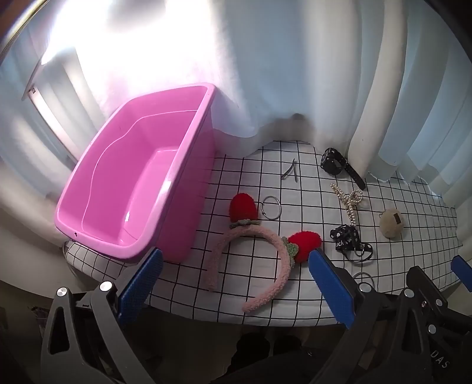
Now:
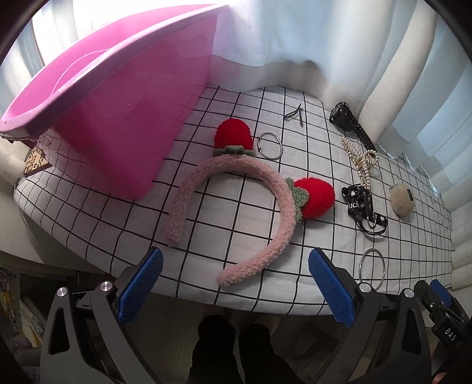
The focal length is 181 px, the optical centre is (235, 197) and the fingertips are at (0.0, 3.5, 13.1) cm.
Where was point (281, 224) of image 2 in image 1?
[281, 269]
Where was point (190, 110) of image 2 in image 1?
[207, 184]
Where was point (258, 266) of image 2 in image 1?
[267, 298]
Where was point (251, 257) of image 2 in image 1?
[262, 293]
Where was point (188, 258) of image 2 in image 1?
[223, 296]
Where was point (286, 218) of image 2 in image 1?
[284, 265]
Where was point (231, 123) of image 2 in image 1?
[239, 198]
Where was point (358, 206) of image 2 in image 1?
[344, 244]
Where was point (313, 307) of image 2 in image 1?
[311, 320]
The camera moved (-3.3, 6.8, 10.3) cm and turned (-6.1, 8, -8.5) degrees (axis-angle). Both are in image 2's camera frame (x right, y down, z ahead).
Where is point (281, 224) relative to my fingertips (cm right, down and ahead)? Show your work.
In image 1: (281, 269)
Lens distortion: small
With the camera's turn undone = (281, 269) rotated by (6.1, -8, 8.5) degrees = (245, 250)
Disparity in x = 245 - 281 = -36 px
Pixels from centre = 245 - 235 = 10 px
Depth = (focal length * move right - pixels from centre * move ahead) / disparity = (181 * (-3.3) - 10 * 10.3) / (-36) = (-597.3 - 103) / (-36) = -700.3 / (-36) = 19.5 cm
Right of the camera: about 5.1 cm
Down from the camera: about 3.0 cm
Offset = (right, down, depth) - fingertips = (5.1, 3.0, 19.5) - (0.0, 3.5, 13.1) = (5.1, -0.5, 6.4) cm
If I closed now, would that point be between the fingertips? no
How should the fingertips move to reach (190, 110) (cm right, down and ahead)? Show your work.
In image 1: (207, 184)
Lens distortion: too large to triangulate
Depth by eye: about 27.4 cm
Right of the camera: about -7.7 cm
Down from the camera: about -14.8 cm
Offset = (right, down, depth) - fingertips = (-7.7, -14.8, 27.4) - (0.0, 3.5, 13.1) = (-7.7, -18.3, 14.3) cm
If I closed now, would that point be between the fingertips? no
